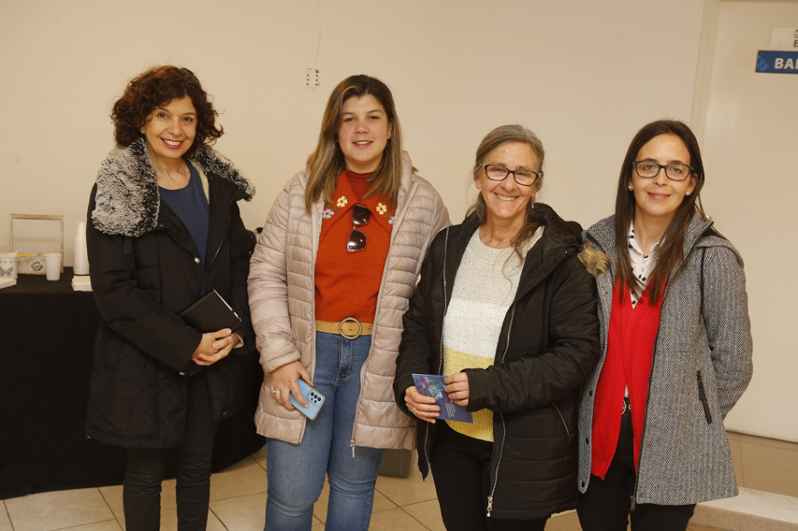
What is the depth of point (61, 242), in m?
2.865
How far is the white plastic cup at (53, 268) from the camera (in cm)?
278.7
